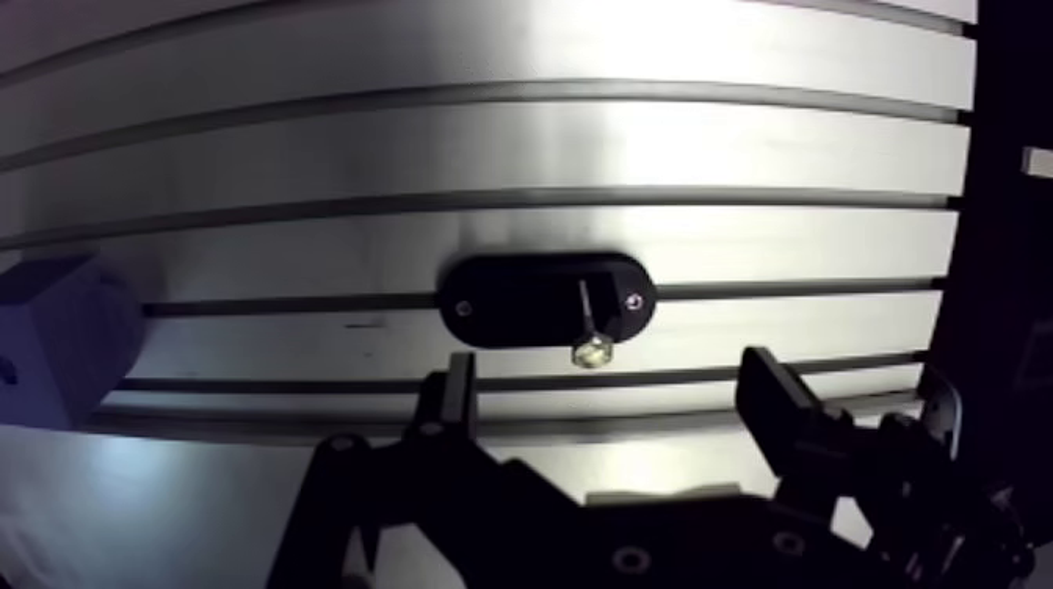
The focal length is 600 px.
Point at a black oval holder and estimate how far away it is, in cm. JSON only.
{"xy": [502, 301], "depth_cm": 28.2}
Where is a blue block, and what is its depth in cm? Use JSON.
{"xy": [49, 337], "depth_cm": 24.1}
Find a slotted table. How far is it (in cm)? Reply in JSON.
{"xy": [469, 155], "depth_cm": 26.8}
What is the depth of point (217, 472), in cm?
33.2
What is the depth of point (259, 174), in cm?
27.1
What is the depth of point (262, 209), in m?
0.28
